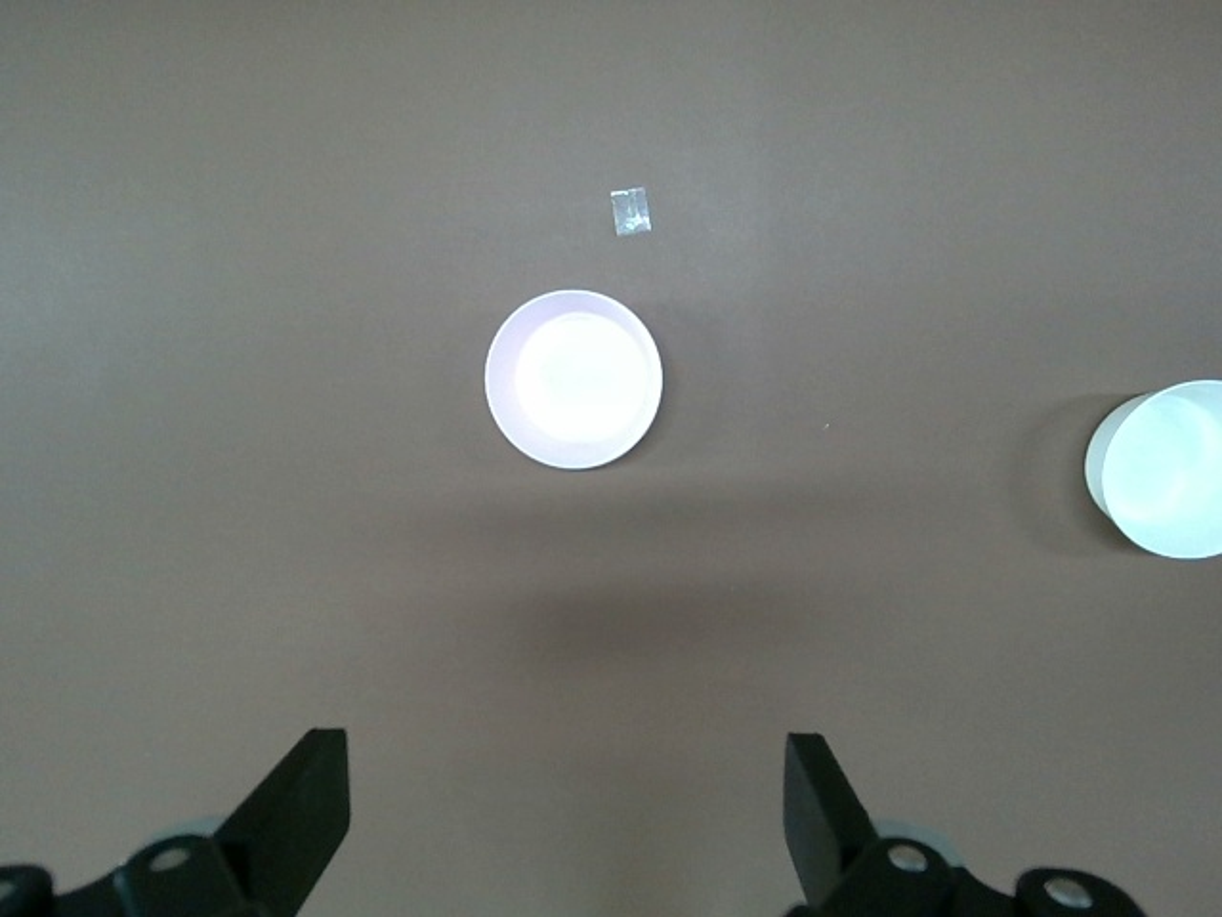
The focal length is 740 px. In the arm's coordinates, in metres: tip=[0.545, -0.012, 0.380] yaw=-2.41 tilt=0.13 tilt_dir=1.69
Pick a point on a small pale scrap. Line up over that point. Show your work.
Small pale scrap: pixel (631, 201)
Where the gripper would land: (641, 450)
Offset right in the picture ~ -0.005 m
Offset up in the picture ~ 0.175 m
Picture right, in the arm's axes = (cos(yaw), sin(yaw)) = (cos(-2.41), sin(-2.41)) = (-0.744, -0.668)
Picture up, in the arm's axes = (-sin(yaw), cos(yaw)) = (0.668, -0.744)
Move = offset right * picture right + offset up * picture up = -0.005 * (-0.744, -0.668) + 0.175 * (0.668, -0.744) = (0.121, -0.127) m
Target = tip + move = (0.545, -0.012) + (0.121, -0.127) = (0.666, -0.139) m
Length of the move = sqrt(0.121**2 + (-0.127)**2) = 0.175 m
Lined up before the move (within 0.02 m)? 0.175 >= 0.02, so no
